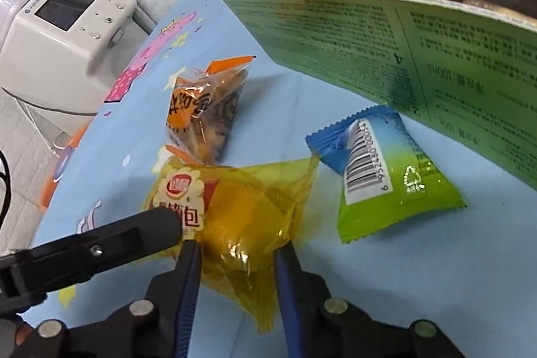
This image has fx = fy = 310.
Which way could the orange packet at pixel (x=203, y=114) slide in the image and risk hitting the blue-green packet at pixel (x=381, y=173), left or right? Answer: right
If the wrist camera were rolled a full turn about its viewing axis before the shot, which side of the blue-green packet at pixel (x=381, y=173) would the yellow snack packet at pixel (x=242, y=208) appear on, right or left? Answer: left
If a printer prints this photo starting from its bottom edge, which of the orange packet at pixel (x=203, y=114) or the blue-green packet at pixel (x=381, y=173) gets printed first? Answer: the blue-green packet
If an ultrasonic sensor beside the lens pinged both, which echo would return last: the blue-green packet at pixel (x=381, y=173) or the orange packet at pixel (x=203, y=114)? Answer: the orange packet
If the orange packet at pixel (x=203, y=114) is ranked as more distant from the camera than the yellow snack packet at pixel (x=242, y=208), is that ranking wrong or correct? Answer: correct
